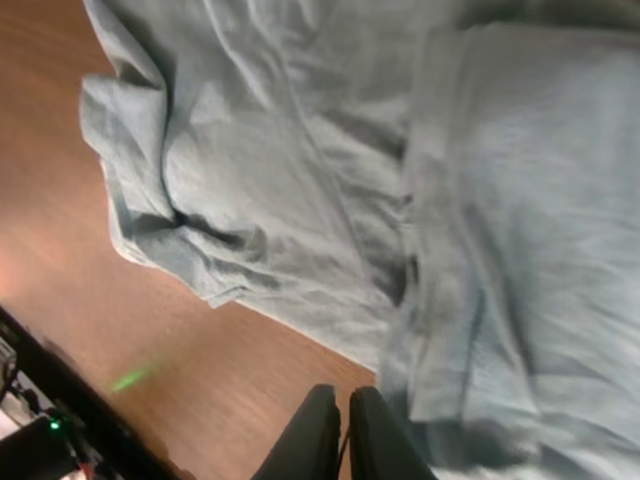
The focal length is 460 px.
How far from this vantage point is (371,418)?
74 mm

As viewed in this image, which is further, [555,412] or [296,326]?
[296,326]

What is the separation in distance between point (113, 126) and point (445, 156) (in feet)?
0.51

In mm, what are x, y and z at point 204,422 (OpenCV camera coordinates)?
(-86, 137, 347)

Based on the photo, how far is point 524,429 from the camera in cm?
15.2

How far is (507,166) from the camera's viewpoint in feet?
0.40

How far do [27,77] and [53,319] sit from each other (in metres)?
0.24

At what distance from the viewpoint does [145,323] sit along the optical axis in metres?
0.35

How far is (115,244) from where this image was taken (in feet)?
0.93

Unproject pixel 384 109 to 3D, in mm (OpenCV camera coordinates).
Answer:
(22, -43, 152)

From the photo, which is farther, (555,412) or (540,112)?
(555,412)

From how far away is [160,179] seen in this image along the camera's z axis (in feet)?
0.73

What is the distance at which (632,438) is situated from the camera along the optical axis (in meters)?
0.14

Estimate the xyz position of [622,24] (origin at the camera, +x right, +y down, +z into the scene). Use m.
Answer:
(0.082, -0.058, 0.119)

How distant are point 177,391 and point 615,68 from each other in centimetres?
34.5

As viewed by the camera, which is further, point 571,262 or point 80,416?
point 80,416

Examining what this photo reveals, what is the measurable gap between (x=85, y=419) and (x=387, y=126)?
0.45 meters

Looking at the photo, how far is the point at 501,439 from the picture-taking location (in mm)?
155

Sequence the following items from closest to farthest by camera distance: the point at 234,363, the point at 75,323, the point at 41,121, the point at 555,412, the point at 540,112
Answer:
the point at 540,112, the point at 555,412, the point at 234,363, the point at 41,121, the point at 75,323

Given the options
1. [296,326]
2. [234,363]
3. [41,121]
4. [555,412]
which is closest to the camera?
[555,412]

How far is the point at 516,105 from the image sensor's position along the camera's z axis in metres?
0.12

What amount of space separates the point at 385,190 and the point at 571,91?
68mm

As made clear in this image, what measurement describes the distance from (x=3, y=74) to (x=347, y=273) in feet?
1.09
